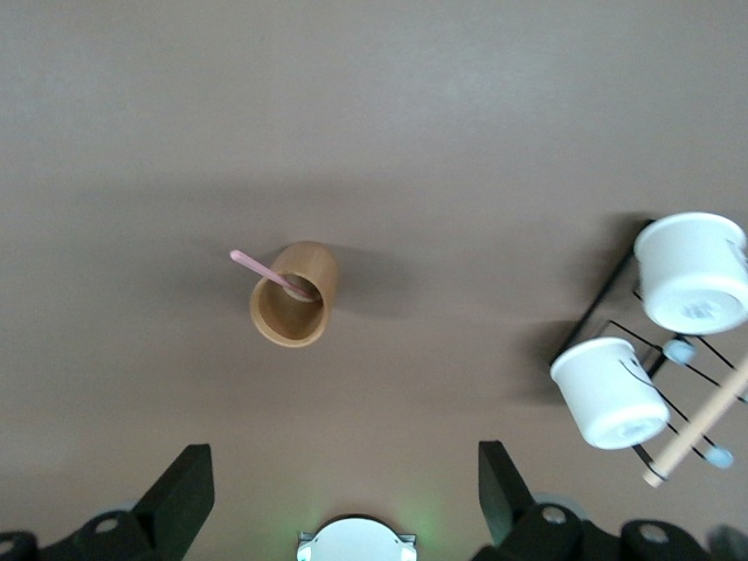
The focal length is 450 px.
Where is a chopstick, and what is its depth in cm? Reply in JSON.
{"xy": [269, 272], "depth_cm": 41.6}
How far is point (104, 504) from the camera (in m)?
0.70
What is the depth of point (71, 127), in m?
0.52
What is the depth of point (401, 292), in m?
0.58
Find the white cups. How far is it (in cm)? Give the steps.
Location: (608, 392)
Edges: (583, 341), (636, 443)
Span in the image = √((636 - 583)² + (443 - 341)²) = 115 px
Actual span ≈ 11.9 cm
Distance = focal length · actual span / span in the image = 450 · 11.9 / 115 = 46.6 cm
